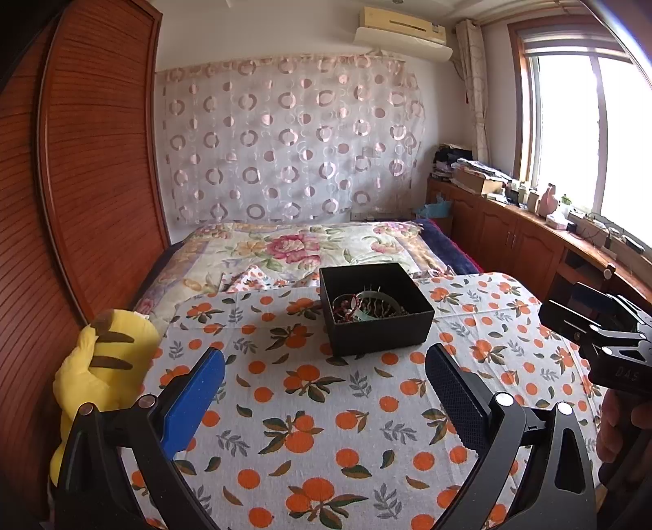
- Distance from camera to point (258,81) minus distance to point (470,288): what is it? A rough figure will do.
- 4 ft.
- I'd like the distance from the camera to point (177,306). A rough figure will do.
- 2 ft.
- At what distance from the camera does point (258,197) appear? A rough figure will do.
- 7 ft.
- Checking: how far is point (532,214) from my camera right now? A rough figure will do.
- 4 ft.
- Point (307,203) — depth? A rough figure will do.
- 7 ft.
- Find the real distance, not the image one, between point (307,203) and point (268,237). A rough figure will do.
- 3 ft.
